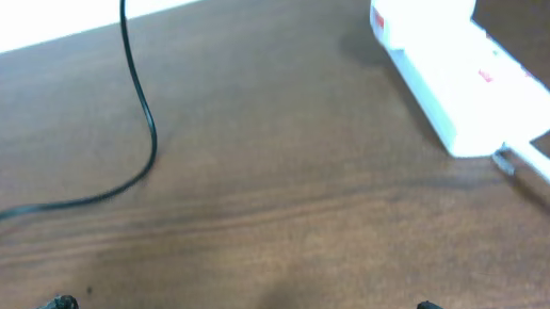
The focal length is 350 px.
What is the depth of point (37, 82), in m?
0.442
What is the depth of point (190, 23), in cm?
45.7
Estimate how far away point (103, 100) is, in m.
0.375
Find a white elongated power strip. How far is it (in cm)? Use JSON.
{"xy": [491, 109], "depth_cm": 21.2}
